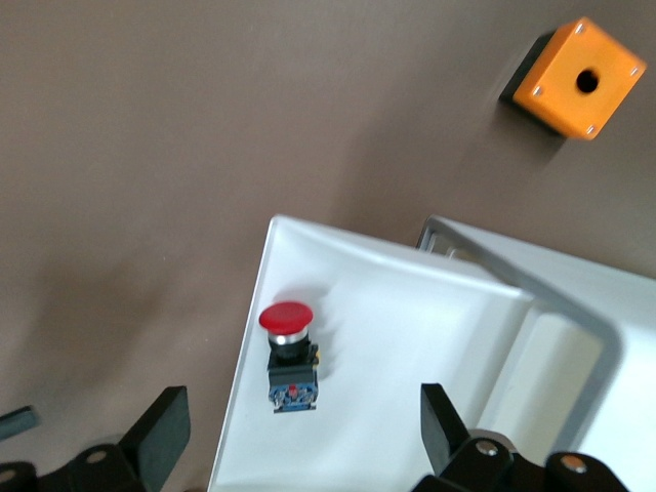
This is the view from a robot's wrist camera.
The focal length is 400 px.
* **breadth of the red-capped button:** 3.7 centimetres
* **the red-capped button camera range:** 27.9 centimetres
